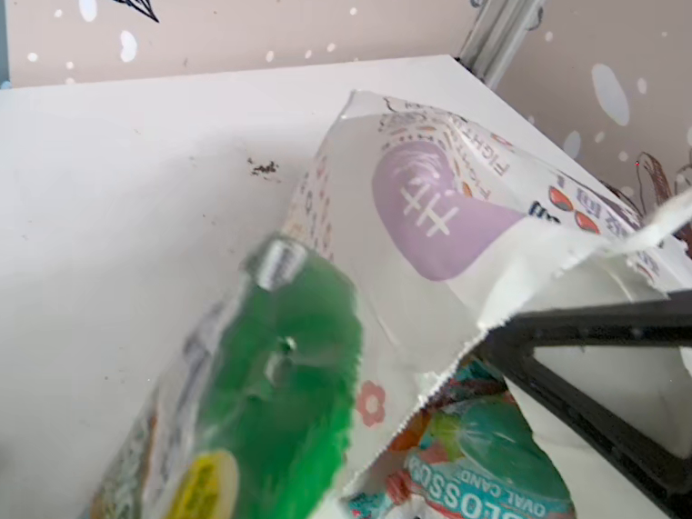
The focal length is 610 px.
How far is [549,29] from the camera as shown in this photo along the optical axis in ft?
2.547

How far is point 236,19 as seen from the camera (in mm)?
599

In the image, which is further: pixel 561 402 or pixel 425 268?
pixel 561 402

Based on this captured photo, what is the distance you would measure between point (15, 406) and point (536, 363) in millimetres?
249

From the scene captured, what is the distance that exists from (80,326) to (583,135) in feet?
1.980

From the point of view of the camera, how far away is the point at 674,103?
69.6 centimetres

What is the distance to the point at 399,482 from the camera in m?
0.320

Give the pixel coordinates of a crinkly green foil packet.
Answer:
(231, 458)

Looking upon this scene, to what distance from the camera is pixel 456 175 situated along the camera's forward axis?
225 millimetres

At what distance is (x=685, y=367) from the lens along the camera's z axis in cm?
21.4

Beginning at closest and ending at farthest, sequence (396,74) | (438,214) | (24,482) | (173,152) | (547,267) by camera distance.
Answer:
1. (547,267)
2. (438,214)
3. (24,482)
4. (173,152)
5. (396,74)

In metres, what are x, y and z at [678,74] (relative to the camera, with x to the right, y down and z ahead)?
(0.293, -0.164, 0.687)

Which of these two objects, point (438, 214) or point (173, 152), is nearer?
point (438, 214)

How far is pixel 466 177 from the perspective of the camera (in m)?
0.226

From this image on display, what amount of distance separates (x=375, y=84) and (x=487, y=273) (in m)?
0.531

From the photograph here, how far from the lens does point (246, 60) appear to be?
63.9 cm

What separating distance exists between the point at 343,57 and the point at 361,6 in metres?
0.057

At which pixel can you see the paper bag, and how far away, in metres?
(420, 195), 0.218 metres

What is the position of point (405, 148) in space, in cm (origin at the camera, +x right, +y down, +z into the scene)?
(1.9, -3.9, 24.2)
